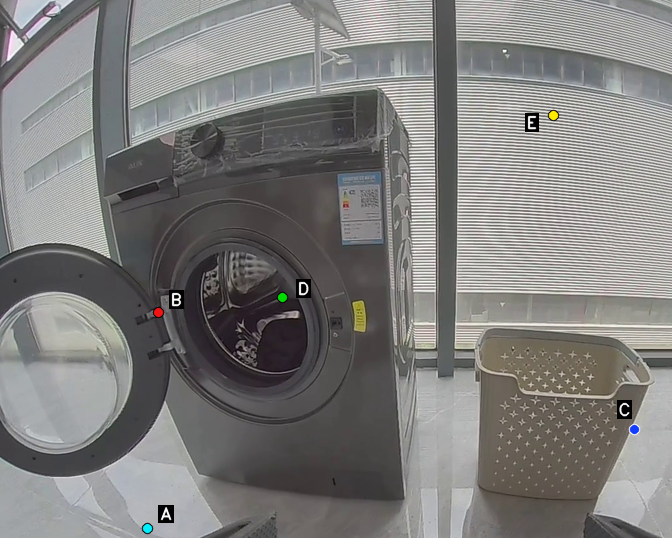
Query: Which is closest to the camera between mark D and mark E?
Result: mark D
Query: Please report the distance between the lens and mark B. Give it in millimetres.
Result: roughly 674 mm
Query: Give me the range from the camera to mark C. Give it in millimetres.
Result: roughly 667 mm
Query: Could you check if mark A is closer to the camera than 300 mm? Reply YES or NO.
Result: NO
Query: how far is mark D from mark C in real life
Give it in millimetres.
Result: roughly 1103 mm
